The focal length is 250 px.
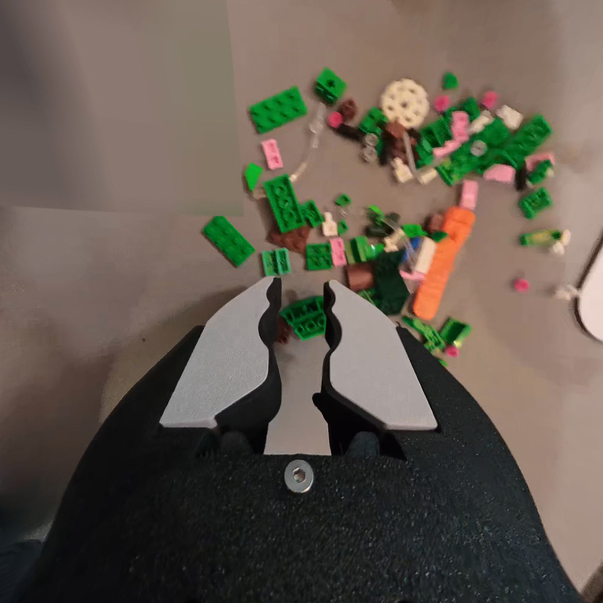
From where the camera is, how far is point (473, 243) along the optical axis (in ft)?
0.56

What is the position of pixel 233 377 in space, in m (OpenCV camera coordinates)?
(-0.020, 0.022, 0.073)

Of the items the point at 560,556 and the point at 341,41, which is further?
the point at 560,556

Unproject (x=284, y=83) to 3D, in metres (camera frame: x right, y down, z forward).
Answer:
(-0.011, -0.134, 0.156)

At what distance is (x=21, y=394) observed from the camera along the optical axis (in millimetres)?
167

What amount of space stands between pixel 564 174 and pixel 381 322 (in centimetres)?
18.5

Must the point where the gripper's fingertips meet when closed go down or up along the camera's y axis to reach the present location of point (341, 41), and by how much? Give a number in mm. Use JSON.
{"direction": "up", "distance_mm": 149}

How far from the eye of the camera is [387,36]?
0.16m

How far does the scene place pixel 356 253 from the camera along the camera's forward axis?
0.537ft

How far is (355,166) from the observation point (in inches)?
6.40

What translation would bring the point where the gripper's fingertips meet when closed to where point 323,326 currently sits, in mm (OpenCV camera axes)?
(14, 27, 24)

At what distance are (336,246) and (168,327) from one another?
122 millimetres

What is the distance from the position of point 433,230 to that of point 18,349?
279 mm

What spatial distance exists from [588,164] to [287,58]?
0.681 ft

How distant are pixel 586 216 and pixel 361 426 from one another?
0.23m

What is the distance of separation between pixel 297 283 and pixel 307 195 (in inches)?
2.24

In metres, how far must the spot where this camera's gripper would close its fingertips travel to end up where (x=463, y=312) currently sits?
0.12

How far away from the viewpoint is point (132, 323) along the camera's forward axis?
166 mm

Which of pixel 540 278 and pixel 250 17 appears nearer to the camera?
pixel 250 17

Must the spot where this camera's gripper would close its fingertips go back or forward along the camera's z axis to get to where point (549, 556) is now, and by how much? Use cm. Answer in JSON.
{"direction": "back", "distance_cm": 10.0}

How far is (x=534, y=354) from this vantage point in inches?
7.02

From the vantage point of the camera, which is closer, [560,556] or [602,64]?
[602,64]

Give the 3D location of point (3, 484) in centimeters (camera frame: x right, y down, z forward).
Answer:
(-20.2, 12.4, 17.1)

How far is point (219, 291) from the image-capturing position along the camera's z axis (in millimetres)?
166

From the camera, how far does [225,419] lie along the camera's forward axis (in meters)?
0.06
